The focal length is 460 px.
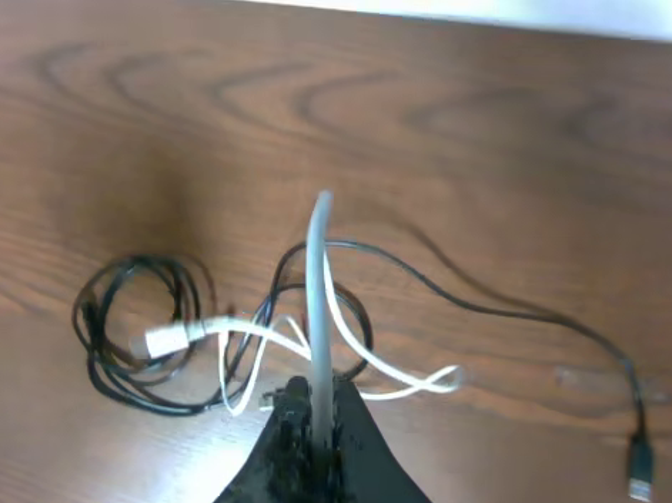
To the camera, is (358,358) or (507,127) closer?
(358,358)

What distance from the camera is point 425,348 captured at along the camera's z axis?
398 millimetres

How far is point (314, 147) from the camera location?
43.3 centimetres

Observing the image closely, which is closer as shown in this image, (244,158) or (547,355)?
(547,355)

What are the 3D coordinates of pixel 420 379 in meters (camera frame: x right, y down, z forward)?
(0.070, 0.108, 0.394)

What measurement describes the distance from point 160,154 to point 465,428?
0.37m

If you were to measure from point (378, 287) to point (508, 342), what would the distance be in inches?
4.58

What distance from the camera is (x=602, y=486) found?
374 mm

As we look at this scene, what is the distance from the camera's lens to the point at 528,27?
1.435 ft

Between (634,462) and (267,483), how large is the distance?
41.5 cm

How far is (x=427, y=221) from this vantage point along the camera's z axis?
41.6 cm

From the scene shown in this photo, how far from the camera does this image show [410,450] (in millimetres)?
386

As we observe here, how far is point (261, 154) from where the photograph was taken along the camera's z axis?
0.43 meters

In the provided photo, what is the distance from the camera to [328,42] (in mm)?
449

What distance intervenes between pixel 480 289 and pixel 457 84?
19.0cm

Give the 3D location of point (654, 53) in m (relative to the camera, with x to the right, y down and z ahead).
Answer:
(0.284, -0.178, 0.428)

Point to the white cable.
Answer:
[321, 279]
